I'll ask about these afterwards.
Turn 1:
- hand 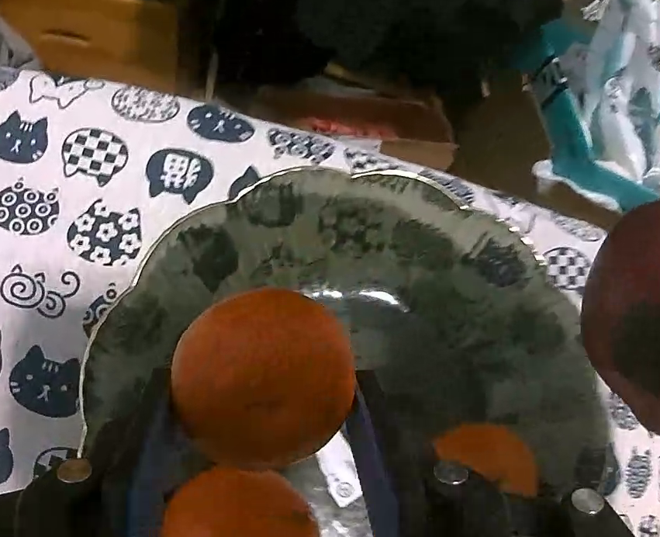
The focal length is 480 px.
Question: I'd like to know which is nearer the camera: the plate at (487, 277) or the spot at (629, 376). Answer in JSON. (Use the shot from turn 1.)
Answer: {"estimate": "spot at (629, 376)"}

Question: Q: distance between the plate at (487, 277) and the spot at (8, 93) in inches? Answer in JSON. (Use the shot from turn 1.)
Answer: {"estimate_in": 12}

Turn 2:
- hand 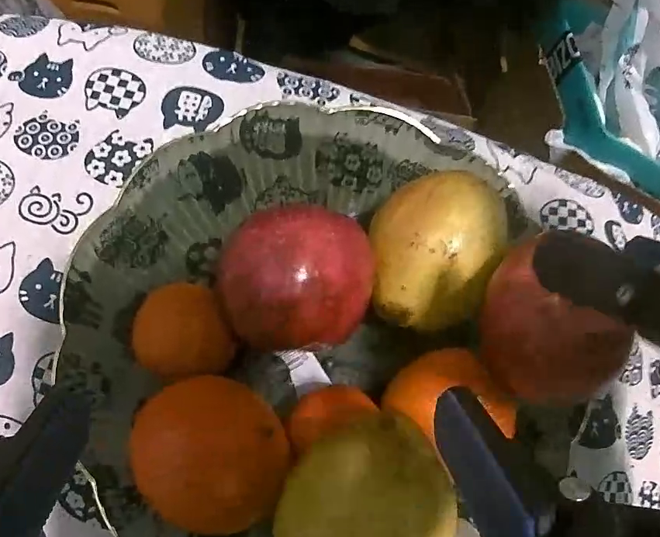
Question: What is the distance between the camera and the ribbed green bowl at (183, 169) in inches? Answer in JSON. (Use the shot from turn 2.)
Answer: {"estimate_in": 10}

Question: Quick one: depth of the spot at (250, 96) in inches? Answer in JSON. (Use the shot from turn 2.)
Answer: {"estimate_in": 11}

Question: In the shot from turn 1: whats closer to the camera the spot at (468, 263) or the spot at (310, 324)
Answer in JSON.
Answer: {"estimate": "spot at (310, 324)"}

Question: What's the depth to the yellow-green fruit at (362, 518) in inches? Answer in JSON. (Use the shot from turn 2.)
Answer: {"estimate_in": 5}

